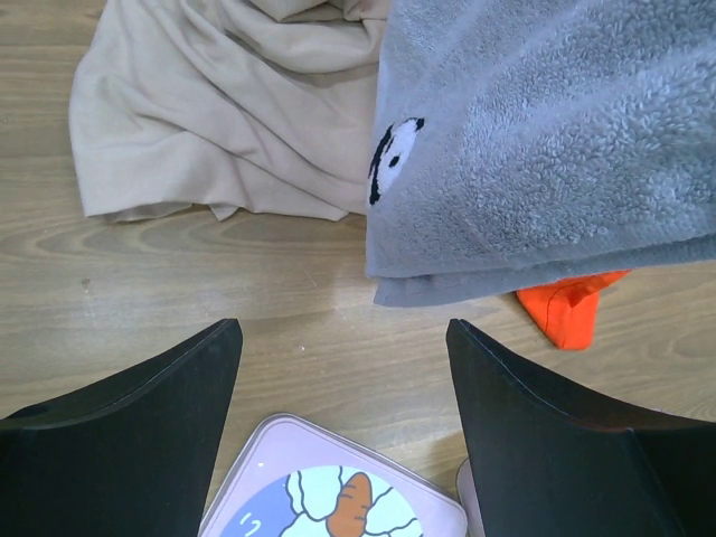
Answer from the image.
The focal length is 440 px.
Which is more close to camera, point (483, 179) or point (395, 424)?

point (483, 179)

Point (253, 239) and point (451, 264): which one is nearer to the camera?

point (451, 264)

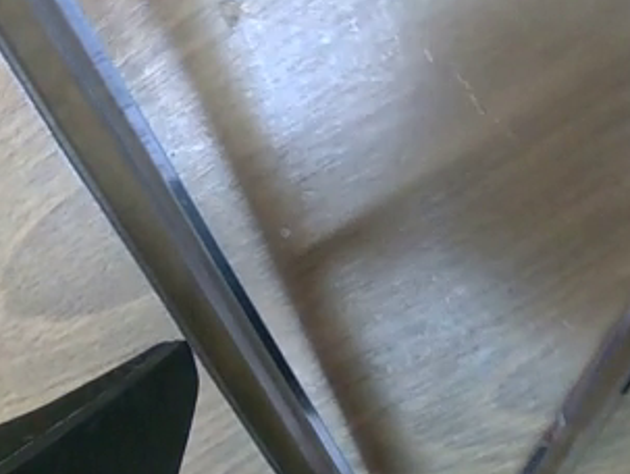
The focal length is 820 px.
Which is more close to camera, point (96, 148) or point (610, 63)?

point (610, 63)

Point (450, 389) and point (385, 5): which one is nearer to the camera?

point (385, 5)

